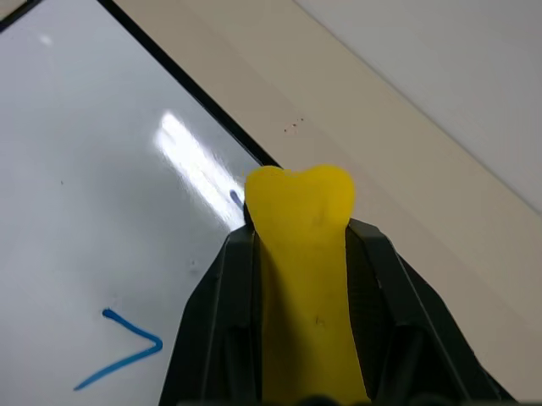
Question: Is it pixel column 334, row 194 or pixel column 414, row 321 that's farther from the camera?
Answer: pixel column 334, row 194

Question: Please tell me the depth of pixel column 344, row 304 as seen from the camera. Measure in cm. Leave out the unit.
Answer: 8.6

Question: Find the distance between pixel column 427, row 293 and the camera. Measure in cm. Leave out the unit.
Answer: 6.8

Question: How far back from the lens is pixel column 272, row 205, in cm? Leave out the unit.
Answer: 9.3

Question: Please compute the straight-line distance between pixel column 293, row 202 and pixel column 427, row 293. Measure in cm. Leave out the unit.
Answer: 4.0

